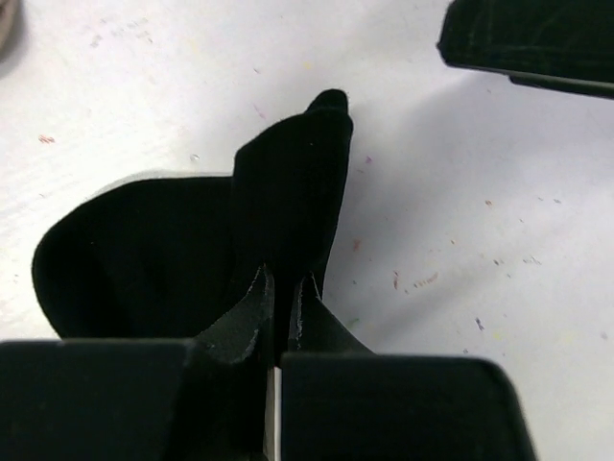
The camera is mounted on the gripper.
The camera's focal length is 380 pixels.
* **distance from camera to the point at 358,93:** 0.181m
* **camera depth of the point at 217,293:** 0.165m
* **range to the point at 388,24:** 0.181m
